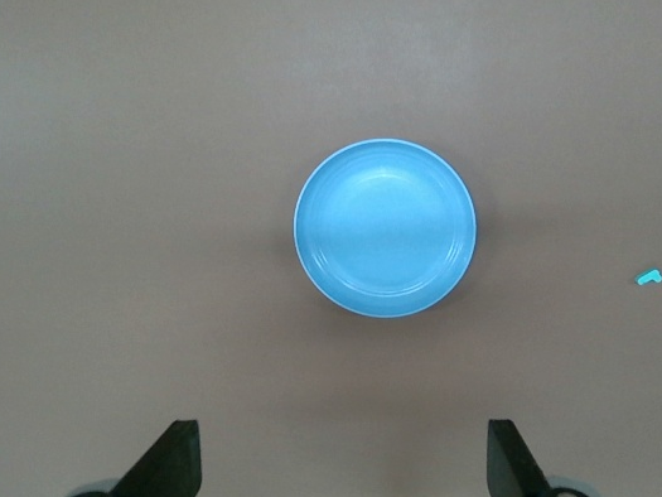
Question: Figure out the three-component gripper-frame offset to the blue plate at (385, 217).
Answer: Expressed in the hand's own frame, the displacement to the blue plate is 2.0 cm right, 5.9 cm up and 38.6 cm forward.

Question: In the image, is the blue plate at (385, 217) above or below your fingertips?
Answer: In the image, the blue plate at (385, 217) is above the fingertips.

